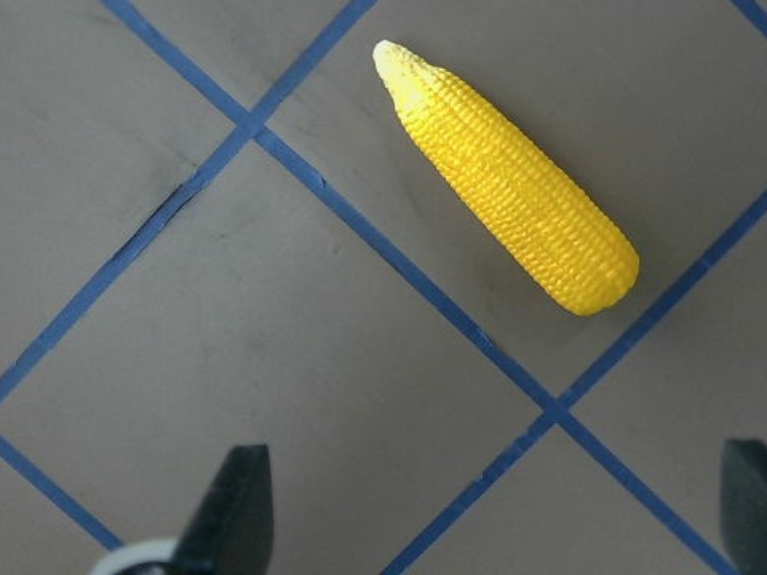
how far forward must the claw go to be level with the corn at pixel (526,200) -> 8.5 inches
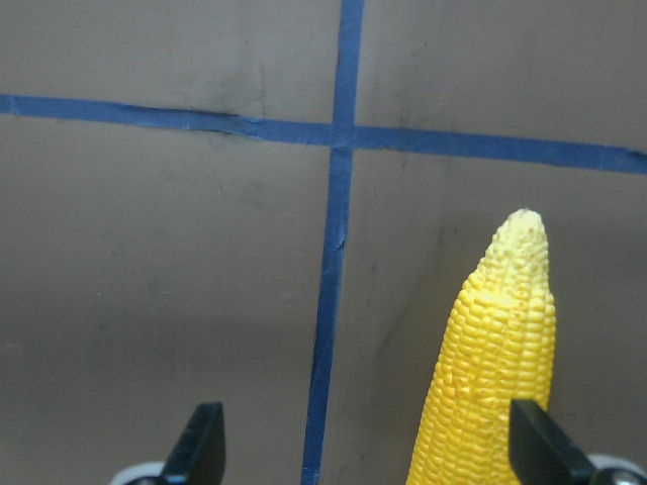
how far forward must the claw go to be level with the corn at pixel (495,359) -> 0.8 inches
